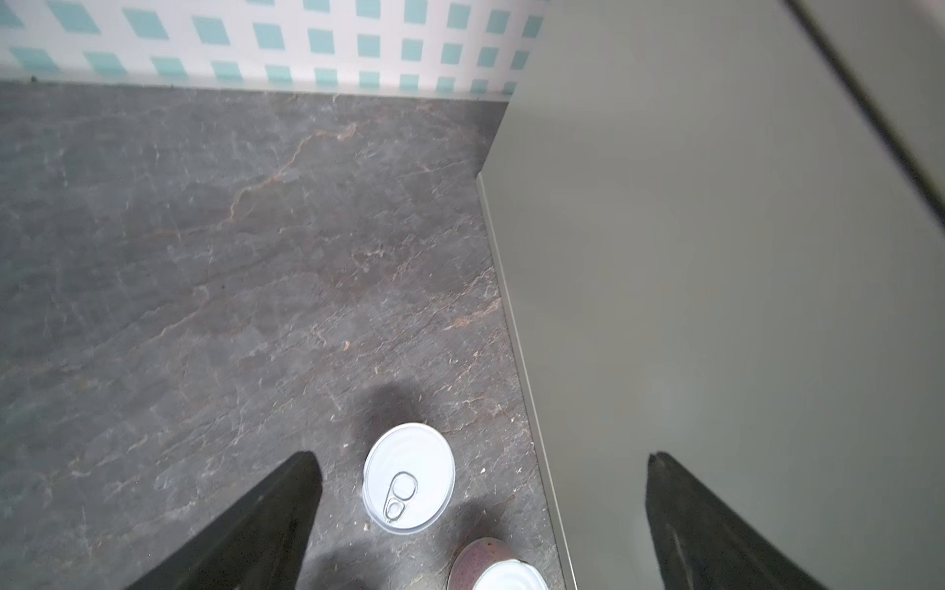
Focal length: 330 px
the pink can at (487, 568) forward separation from the gripper tips along the gripper's pointing direction (cm): 7.8
alignment offset from the gripper axis to the pink can at (487, 568) (cm; count right and up as positive): (+0.9, -21.9)
